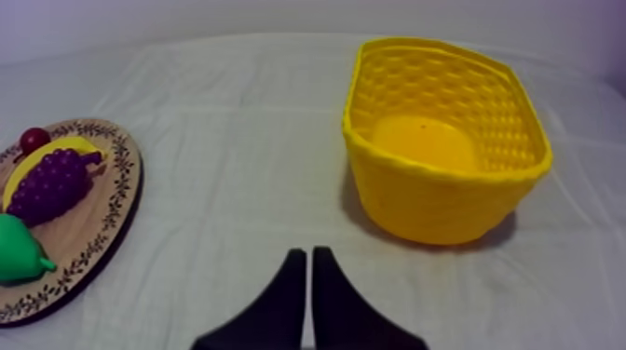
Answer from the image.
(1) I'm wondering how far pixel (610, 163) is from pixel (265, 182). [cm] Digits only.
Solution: 48.1
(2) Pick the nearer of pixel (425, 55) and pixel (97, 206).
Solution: pixel (97, 206)
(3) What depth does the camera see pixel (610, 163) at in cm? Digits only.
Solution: 40.8
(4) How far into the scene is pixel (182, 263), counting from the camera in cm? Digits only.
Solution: 28.6
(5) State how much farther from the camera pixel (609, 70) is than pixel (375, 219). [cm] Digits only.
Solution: 28.9
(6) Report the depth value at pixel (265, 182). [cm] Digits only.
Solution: 35.6
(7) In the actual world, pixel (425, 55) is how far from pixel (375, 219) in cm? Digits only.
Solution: 20.6
